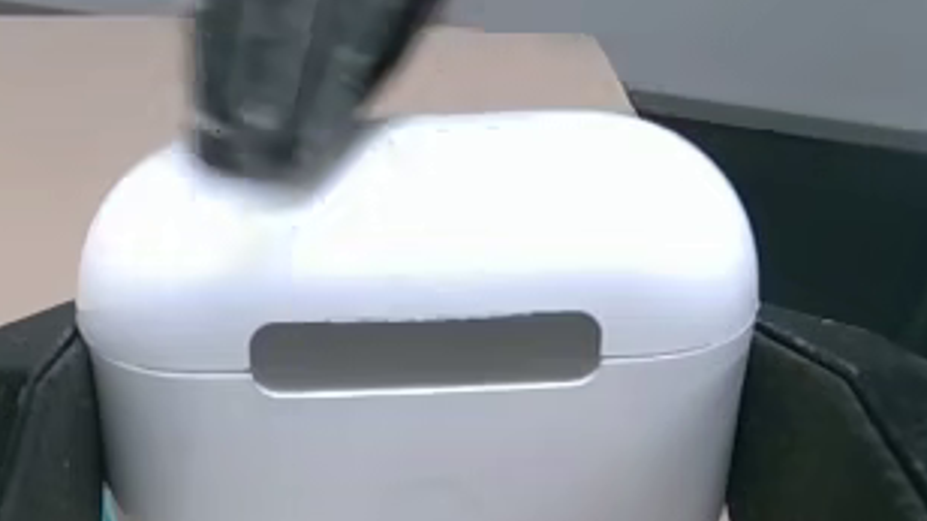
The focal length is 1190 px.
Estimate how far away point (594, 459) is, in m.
0.086
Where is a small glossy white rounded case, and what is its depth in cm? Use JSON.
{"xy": [428, 386], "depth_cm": 8.5}
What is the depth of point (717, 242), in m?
0.081
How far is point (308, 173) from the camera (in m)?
0.084
